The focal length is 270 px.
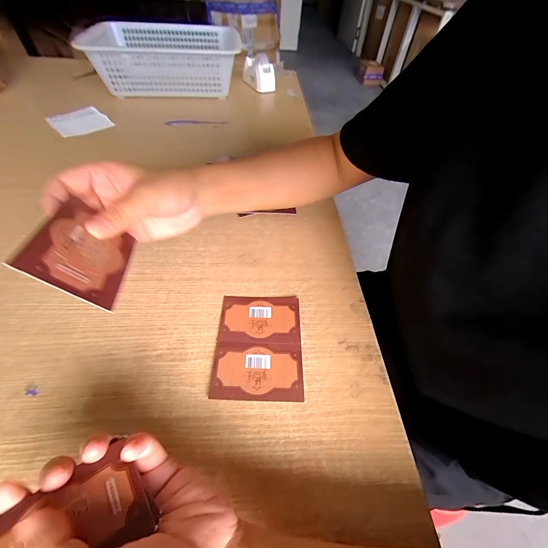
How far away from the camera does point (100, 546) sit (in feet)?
0.429

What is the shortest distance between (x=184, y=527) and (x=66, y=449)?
127mm

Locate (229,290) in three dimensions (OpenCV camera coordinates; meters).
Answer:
(-0.052, 0.019, 0.306)

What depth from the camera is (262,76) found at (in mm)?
708

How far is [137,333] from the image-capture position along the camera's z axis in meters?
0.266

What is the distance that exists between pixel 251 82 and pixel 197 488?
0.865 metres

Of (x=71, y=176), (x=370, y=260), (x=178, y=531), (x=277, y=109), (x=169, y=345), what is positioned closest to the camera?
(x=178, y=531)

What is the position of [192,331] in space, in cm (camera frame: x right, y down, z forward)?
(-8.2, 5.9, 27.0)

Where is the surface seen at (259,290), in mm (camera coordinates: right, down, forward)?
(-17, 20, 308)

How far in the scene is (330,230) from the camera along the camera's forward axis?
0.379 metres

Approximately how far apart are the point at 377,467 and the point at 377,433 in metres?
0.024

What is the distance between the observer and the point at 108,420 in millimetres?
216

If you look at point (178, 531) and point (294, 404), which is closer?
point (178, 531)

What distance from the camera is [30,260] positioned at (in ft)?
0.468

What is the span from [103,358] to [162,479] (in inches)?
5.18

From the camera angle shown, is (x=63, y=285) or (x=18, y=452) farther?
(x=18, y=452)

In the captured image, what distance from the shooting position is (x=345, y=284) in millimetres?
322

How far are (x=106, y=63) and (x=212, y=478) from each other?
0.780 meters

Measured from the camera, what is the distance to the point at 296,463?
8.10 inches

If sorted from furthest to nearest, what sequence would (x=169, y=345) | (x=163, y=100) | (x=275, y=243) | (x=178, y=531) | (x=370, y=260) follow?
(x=370, y=260) → (x=163, y=100) → (x=275, y=243) → (x=169, y=345) → (x=178, y=531)

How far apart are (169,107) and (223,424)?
0.760 meters

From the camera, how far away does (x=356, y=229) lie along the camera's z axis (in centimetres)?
151.3

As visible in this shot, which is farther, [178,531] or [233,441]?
[233,441]
